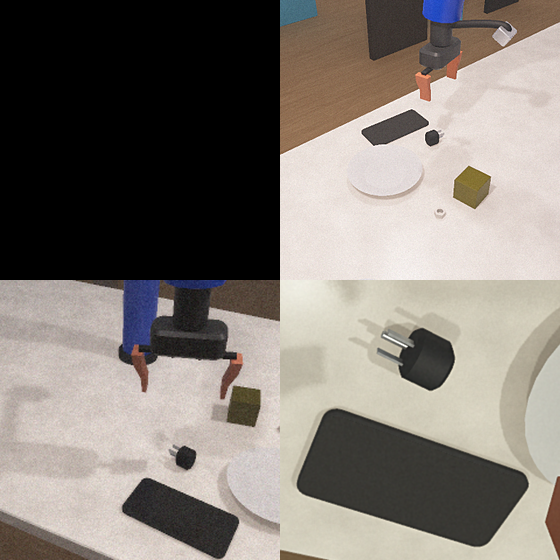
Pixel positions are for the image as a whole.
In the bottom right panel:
i need the depth for the phone at 409,479 -> ~0.338 m
depth from camera for the spot at pixel 291,541 -> ~0.373 m
Quick one: depth of the spot at pixel 543,459? -> ~0.325 m
For this photo, is the spot at pixel 320,458 or the plug at 421,357 closer to the camera? -> the plug at 421,357
The spot at pixel 415,355 — depth? -> ~0.264 m
please estimate depth for the spot at pixel 295,550 -> ~0.378 m
Check whether the distance from the camera to the spot at pixel 527,389 is below 0.16 m. -> no
